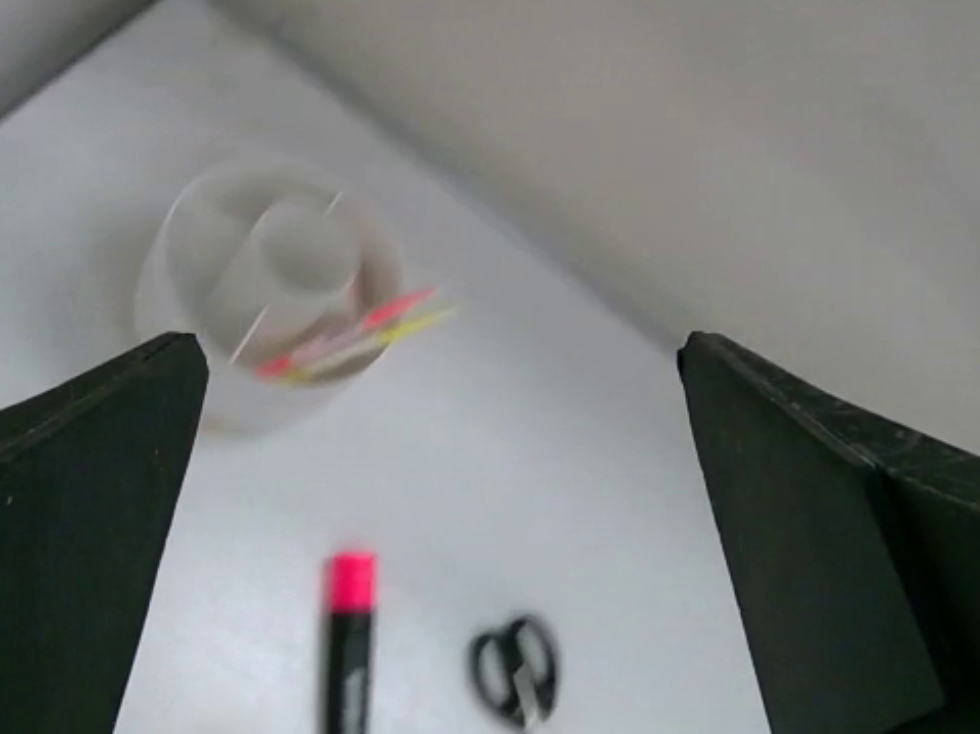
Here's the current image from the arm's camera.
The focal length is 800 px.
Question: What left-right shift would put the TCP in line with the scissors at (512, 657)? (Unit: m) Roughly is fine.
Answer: 0.03 m to the right, approximately.

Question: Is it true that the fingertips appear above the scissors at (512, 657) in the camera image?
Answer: Yes.

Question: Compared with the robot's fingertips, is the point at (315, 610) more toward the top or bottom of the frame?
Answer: The point at (315, 610) is closer to the bottom edge than the robot's fingertips.

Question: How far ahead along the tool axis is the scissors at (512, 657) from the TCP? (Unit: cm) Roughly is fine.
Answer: 4 cm from the fingertips.

